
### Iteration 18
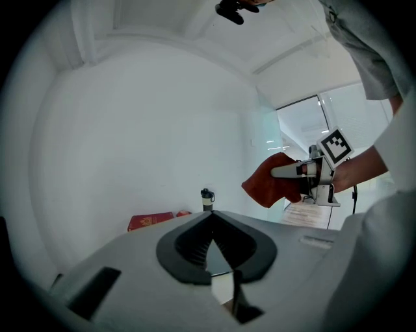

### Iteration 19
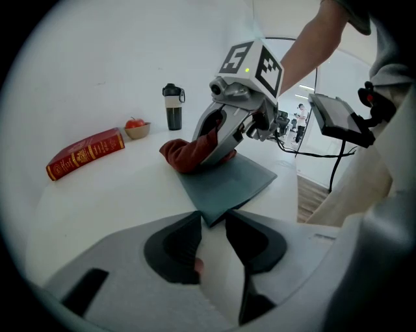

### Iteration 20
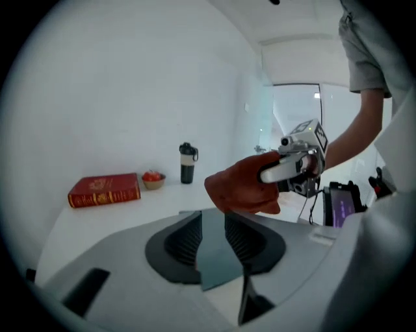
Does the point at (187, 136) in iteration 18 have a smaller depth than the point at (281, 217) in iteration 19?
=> no
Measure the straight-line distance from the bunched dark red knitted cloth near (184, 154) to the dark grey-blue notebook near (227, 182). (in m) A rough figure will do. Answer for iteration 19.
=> about 0.08 m
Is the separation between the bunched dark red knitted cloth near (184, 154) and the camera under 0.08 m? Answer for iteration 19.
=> no
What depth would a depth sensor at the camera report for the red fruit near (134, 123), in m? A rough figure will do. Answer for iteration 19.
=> about 0.31 m
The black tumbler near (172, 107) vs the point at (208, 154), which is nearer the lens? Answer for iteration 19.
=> the point at (208, 154)
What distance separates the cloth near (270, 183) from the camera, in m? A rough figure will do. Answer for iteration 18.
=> about 0.22 m
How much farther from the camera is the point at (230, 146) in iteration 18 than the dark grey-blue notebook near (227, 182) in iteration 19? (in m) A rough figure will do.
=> 0.82 m
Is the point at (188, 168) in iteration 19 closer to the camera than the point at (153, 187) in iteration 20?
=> yes
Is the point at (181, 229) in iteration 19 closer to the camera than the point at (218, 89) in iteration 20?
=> yes
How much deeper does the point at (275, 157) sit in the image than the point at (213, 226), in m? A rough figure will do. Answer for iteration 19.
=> about 0.15 m
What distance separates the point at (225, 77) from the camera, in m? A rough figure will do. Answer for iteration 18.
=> about 1.00 m
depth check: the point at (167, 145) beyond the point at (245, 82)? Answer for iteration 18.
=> no
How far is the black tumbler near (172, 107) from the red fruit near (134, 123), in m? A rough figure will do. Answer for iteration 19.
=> about 0.18 m
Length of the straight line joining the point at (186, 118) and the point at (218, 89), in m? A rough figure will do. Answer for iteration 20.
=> about 0.38 m
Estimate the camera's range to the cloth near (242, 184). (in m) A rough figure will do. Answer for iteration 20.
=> about 0.15 m
